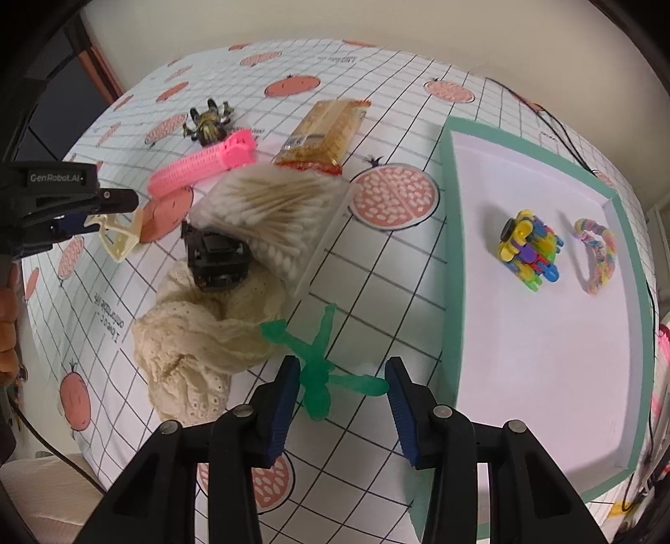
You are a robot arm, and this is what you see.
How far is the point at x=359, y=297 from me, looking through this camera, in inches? ~5.9 inches.
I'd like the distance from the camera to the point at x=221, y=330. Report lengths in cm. ~11.1 centimeters.
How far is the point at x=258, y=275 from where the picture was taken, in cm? ~13.7 centimeters.
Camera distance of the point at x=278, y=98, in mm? ~225 millimeters.
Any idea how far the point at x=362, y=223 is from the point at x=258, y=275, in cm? ~7.5 centimeters.
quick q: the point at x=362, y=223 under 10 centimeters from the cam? No.
